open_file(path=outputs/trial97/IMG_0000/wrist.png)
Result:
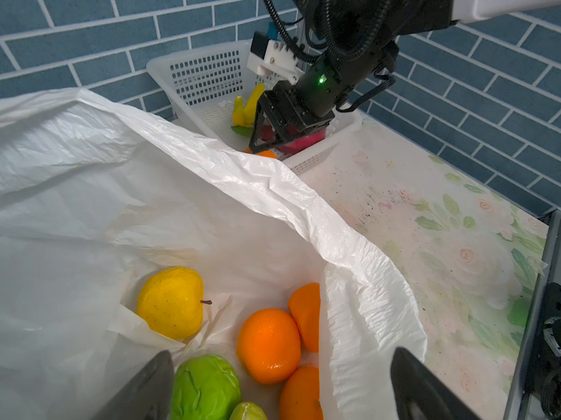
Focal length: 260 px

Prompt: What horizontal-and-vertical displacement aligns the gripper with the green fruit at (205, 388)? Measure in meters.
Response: left by 0.068 and down by 0.157

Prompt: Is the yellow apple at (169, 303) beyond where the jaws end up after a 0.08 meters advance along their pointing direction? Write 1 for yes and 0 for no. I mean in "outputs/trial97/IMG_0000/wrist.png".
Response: 1

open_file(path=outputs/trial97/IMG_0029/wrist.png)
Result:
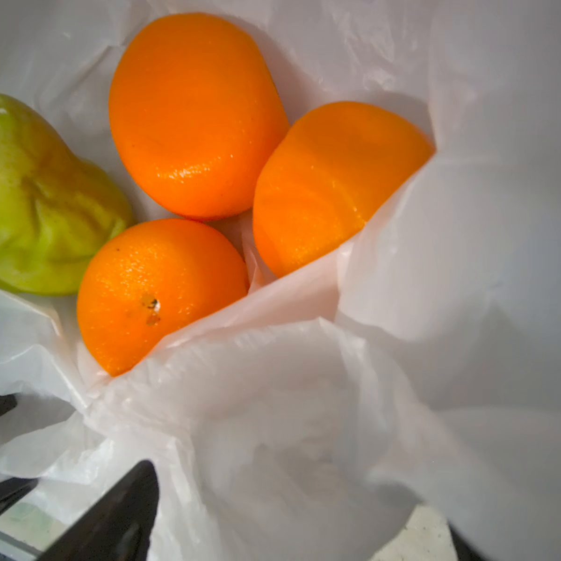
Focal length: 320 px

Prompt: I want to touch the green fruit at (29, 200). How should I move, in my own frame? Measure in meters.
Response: left by 0.102, up by 0.063 and forward by 0.065

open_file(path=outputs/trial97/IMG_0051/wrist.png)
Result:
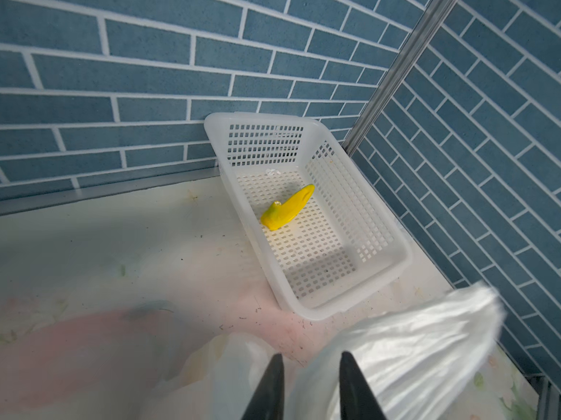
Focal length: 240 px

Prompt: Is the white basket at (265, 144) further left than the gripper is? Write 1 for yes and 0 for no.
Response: 1

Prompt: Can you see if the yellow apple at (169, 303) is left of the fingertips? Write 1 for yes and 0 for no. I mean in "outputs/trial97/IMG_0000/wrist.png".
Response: 1

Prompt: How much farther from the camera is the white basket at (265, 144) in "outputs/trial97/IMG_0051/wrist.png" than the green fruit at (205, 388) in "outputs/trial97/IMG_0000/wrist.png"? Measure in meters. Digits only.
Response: 0.248

